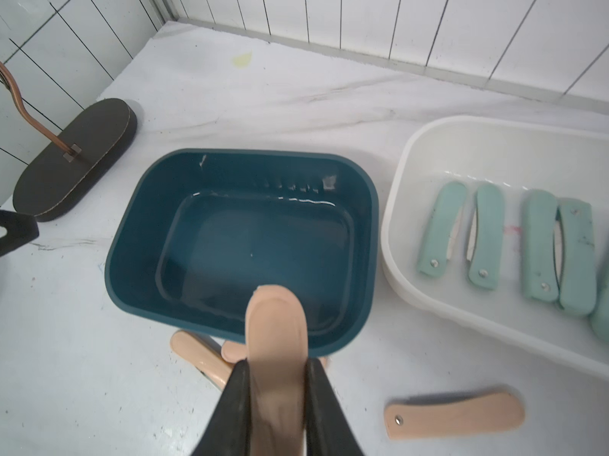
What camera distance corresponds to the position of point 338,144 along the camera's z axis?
0.329 metres

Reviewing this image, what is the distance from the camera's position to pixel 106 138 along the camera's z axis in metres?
0.361

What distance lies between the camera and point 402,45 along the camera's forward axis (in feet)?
1.217

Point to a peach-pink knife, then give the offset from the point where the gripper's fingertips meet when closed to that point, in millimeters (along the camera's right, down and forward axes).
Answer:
(276, 323), offset (-1, -18, -2)

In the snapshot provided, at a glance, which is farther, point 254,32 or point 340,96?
point 254,32

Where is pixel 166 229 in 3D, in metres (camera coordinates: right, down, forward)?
(-0.165, 0.002, 0.289)

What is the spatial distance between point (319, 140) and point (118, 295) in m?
0.276

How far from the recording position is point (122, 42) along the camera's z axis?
47.5 centimetres

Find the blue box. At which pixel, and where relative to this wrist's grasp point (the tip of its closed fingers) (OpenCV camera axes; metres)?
[131,253], offset (-0.168, -0.026, 0.151)

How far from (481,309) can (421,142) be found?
0.478 feet

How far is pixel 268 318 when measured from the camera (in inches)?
3.64

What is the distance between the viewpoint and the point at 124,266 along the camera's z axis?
236mm

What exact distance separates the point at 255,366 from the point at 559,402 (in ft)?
0.823

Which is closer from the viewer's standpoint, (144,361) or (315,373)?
(315,373)

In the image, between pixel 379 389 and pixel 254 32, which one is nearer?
pixel 379 389

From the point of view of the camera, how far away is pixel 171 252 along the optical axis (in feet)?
0.947

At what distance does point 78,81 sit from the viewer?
433mm

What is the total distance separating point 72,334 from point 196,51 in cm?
45.7

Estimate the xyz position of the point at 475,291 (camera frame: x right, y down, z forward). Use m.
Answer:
(0.149, 0.052, 0.243)
